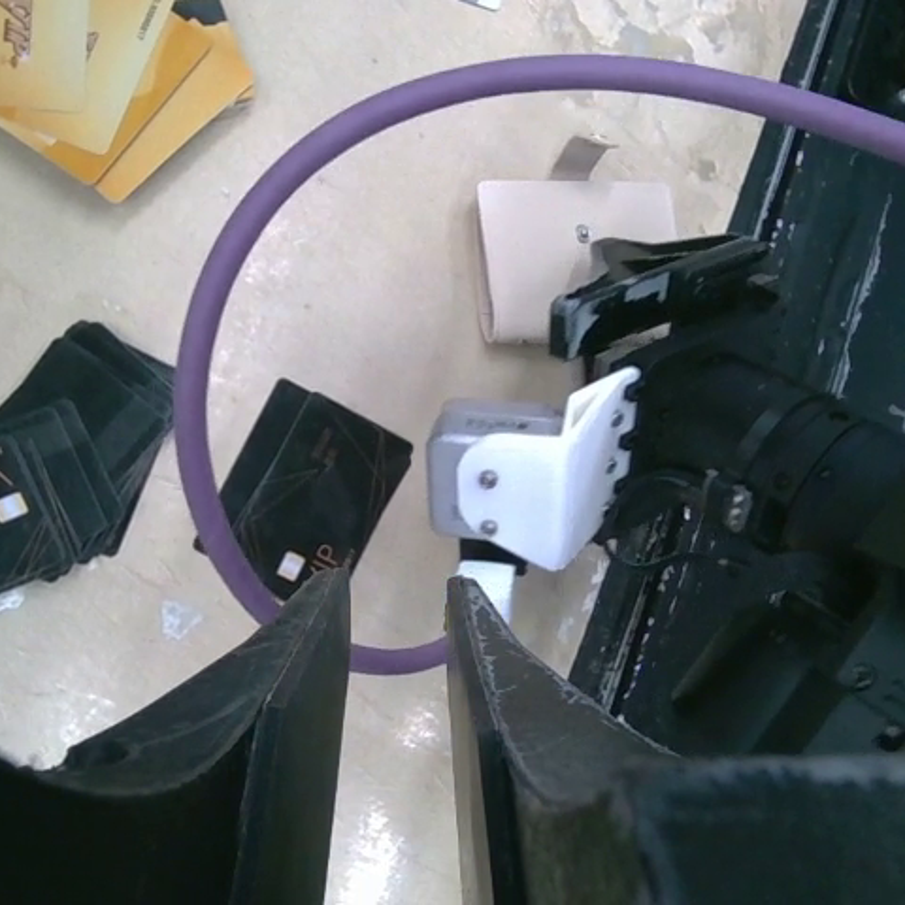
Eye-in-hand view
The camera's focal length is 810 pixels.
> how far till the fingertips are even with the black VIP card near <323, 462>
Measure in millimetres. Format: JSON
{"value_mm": 162}
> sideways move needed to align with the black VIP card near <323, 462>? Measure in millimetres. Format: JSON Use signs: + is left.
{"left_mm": 44}
